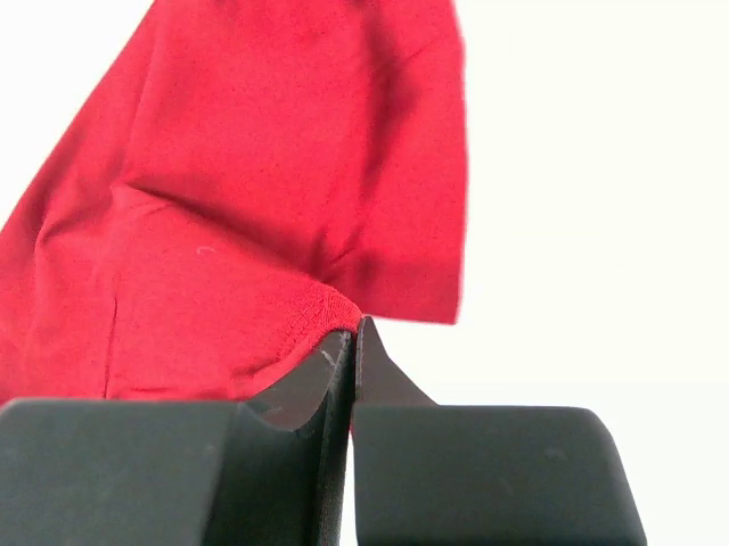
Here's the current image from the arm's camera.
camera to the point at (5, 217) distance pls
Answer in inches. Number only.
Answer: 11
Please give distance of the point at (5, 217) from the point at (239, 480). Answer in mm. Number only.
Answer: 339
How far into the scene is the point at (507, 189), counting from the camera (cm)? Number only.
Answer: 29
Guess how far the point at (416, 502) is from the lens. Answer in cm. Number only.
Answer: 3
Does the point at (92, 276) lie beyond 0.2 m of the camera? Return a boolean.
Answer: true
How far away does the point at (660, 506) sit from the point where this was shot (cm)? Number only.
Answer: 30
